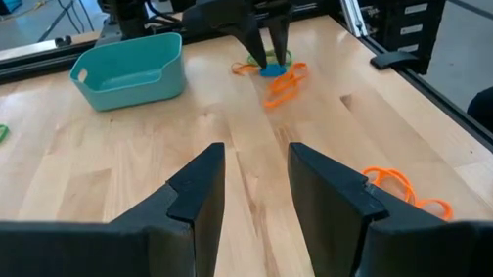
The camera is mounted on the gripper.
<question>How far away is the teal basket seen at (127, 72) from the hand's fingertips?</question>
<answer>roughly 437 mm</answer>
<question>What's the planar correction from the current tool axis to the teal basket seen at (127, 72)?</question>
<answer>left 174 mm, then down 66 mm</answer>
